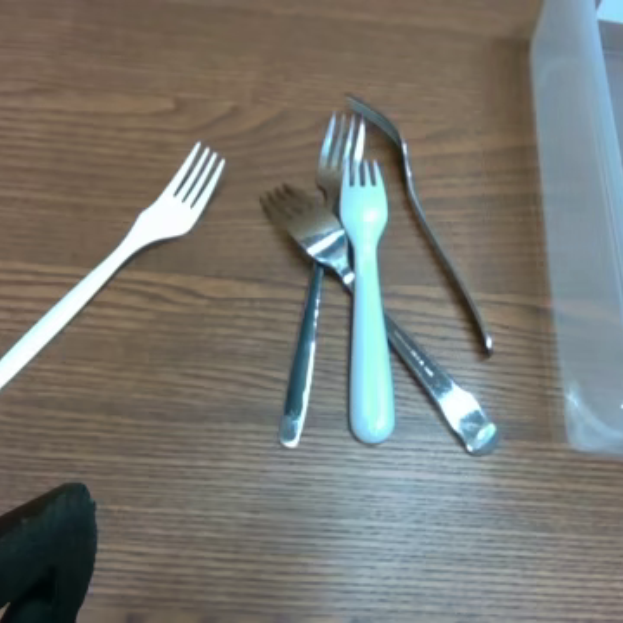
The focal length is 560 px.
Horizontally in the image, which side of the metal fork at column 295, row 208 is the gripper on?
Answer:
Right
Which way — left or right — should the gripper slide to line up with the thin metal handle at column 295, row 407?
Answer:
Left
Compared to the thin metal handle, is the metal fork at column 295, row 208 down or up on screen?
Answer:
Up
